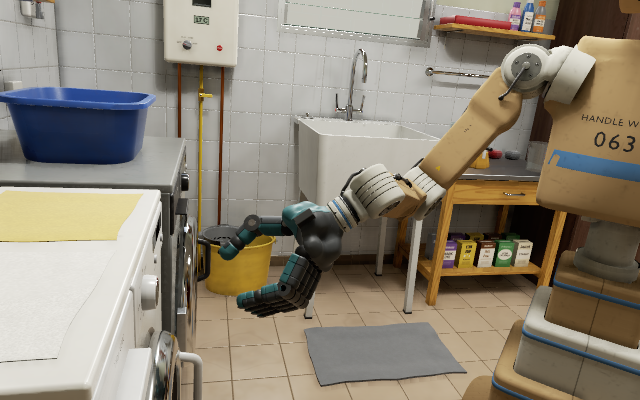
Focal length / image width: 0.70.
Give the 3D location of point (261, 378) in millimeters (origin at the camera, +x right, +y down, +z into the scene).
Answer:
(-216, 659, 1672)

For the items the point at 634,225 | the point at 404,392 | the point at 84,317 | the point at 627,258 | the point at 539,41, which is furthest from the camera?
the point at 539,41

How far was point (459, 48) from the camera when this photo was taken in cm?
247.5

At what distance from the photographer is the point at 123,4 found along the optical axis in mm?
2051

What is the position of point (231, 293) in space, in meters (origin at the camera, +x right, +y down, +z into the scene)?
(-0.436, 0.460, 2.229)

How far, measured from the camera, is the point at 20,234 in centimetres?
65.1

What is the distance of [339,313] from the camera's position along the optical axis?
2.162 meters

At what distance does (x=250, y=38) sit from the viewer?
221.6cm

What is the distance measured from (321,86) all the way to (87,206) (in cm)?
173.6

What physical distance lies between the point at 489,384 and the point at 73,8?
2.251 metres

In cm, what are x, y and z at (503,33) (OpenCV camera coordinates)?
(93.1, -84.5, 229.6)

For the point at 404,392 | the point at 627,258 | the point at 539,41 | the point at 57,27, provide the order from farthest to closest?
the point at 539,41
the point at 57,27
the point at 404,392
the point at 627,258

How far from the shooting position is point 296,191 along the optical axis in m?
2.503

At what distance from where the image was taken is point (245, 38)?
2211mm

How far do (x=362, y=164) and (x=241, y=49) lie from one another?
87.8cm

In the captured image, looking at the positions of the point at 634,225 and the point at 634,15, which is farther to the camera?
the point at 634,15

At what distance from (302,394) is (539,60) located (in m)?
1.295

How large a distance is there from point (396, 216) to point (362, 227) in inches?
67.78

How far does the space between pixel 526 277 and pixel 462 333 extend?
0.895 metres

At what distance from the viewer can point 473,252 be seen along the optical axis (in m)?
2.400

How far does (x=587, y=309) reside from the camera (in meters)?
0.985

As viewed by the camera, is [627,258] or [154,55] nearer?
[627,258]

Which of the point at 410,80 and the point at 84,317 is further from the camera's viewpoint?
the point at 410,80
